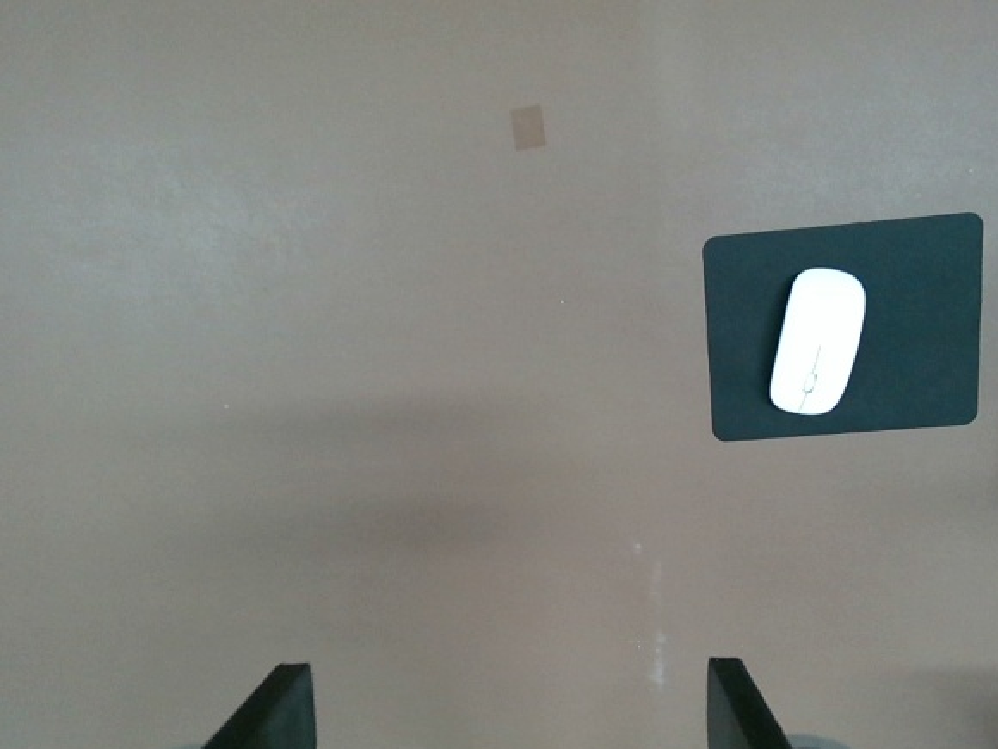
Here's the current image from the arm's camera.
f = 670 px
**Question:** Measure longest side of the mouse seen at (823, 317). Report lengths in cm. No need to be exact. Write numbers in words.
**Answer:** Eleven centimetres

**Question:** Is the mouse seen at (823, 317)'s width bigger than 2 centimetres?
**Answer:** Yes

